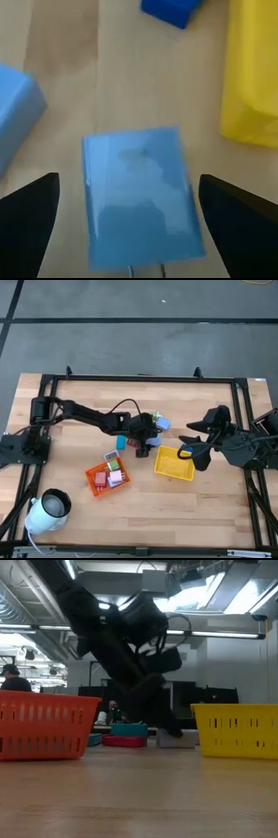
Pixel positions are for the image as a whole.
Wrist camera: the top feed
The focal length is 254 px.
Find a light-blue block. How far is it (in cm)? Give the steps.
Position in the image: (140, 195)
Edge pixels: (85, 205), (192, 191)
Size in the image = sqrt((192 - 85)^2 + (205 - 191)^2) = 108 px
Physical size: about 4.2 cm
Depth = focal length * physical size / size in the image = 254 * 4.2 / 108 = 9.9 cm
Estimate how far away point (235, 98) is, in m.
0.121
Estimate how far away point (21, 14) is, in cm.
18.4
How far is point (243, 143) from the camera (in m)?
0.136
